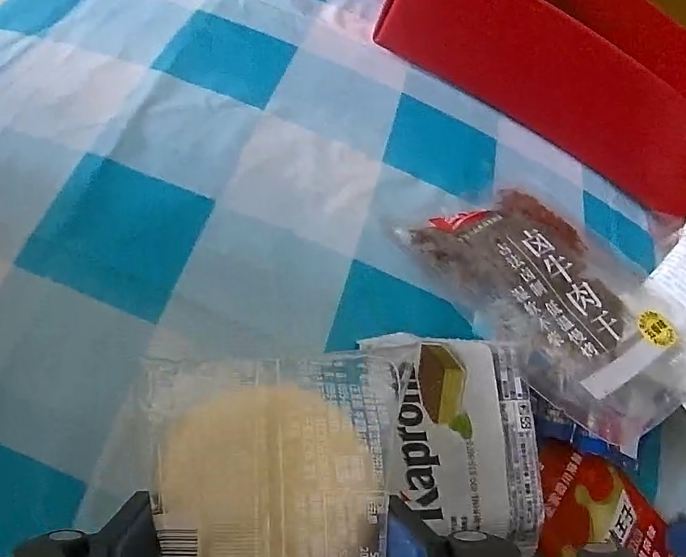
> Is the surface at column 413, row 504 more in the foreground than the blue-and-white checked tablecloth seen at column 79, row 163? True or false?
true
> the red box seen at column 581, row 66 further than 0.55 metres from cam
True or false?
false
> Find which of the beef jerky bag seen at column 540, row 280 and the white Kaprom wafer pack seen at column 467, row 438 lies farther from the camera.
the beef jerky bag
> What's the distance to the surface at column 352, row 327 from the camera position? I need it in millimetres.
around 217 millimetres
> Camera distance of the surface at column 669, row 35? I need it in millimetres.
around 402 millimetres
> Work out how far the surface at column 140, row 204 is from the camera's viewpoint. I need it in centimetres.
around 21.4 centimetres
